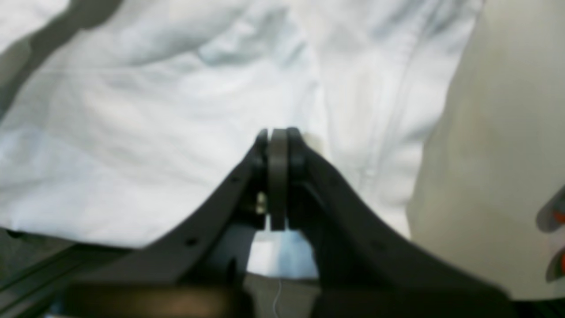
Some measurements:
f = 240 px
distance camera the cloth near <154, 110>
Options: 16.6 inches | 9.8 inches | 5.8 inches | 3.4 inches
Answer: 5.8 inches
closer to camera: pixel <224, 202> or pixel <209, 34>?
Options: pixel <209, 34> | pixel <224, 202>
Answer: pixel <224, 202>
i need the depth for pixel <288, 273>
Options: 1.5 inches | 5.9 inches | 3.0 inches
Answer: 5.9 inches
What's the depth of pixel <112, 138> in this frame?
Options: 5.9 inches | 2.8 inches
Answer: 5.9 inches
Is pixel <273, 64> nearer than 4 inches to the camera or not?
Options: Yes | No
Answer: No
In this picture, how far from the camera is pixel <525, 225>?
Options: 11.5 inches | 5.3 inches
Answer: 5.3 inches
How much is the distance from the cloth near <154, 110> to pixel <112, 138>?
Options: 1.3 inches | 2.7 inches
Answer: 1.3 inches
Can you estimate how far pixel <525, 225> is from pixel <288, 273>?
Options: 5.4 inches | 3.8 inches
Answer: 5.4 inches
